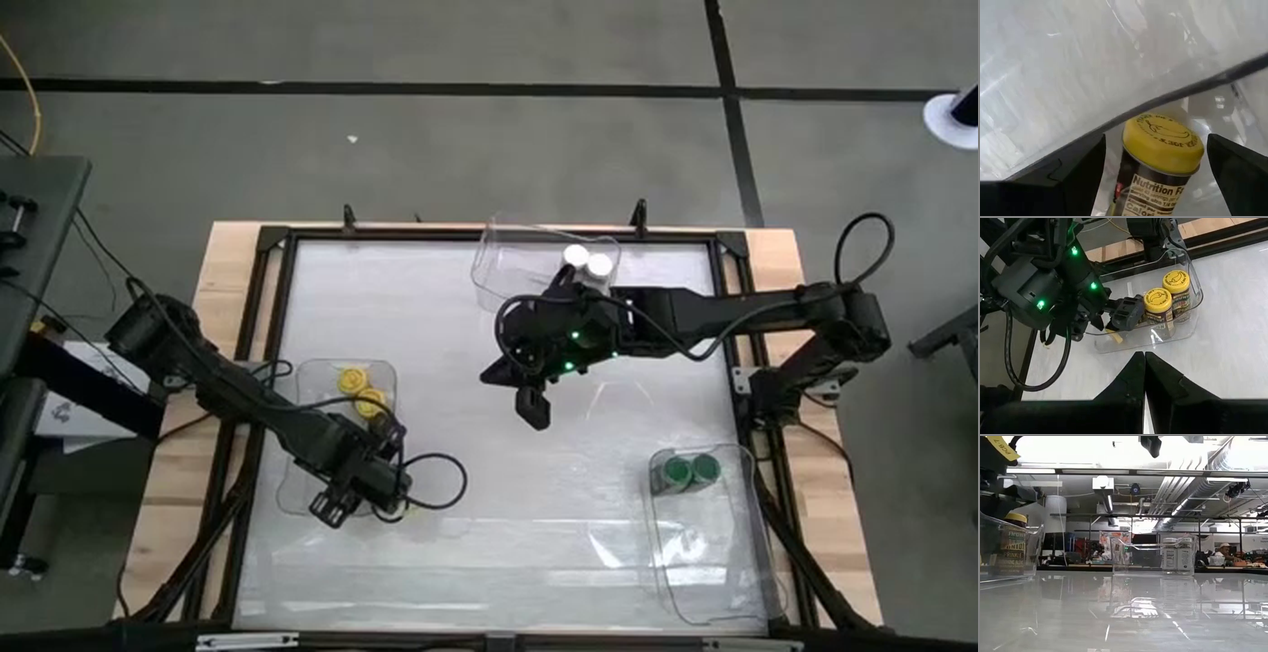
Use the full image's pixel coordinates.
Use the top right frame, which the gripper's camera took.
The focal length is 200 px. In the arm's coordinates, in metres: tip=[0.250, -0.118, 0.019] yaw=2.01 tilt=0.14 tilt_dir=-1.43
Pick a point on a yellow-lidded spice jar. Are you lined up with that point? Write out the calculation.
Yellow-lidded spice jar: pixel (1160, 165)
Spot straight below the gripper: (1158, 143)
Offset right in the picture ≈ 0.002 m
Offset up in the picture ≈ 0.000 m
Picture right, in the arm's axes = (cos(yaw), sin(yaw)) = (cos(2.01), sin(2.01)) = (-0.425, 0.905)
Picture up, in the arm's axes = (-sin(yaw), cos(yaw)) = (-0.905, -0.425)
Move = offset right × picture right + offset up × picture up = 0.002 × (-0.425, 0.905) + 0.000 × (-0.905, -0.425) = (-0.001, 0.002) m
New position = tip + move = (0.250, -0.118) + (-0.001, 0.002) = (0.249, -0.116) m
Distance to move = √((-0.001)² + 0.002²) = 0.002 m
Lined up (within 0.02 m)? 0.002 < 0.02, so yes
